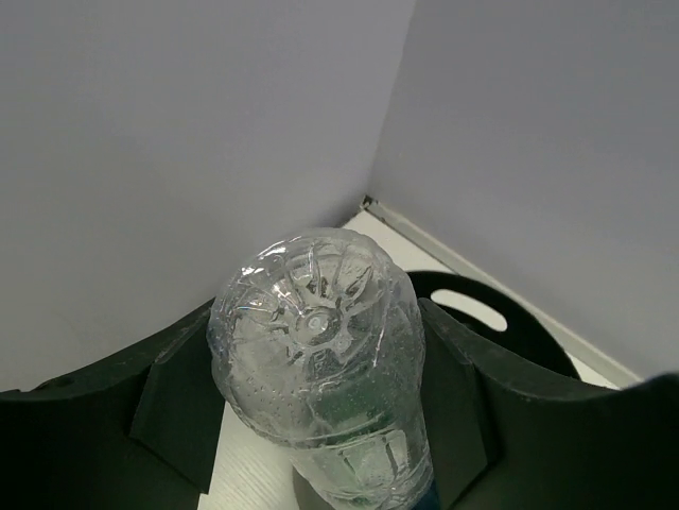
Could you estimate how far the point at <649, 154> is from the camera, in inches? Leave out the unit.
16.6

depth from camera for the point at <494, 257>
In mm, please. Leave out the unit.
626

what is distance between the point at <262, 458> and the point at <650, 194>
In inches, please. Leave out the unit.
19.9

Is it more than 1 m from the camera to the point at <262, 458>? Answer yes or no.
No.

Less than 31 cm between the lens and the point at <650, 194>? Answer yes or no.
No.

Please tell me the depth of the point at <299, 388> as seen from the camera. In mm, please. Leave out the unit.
106

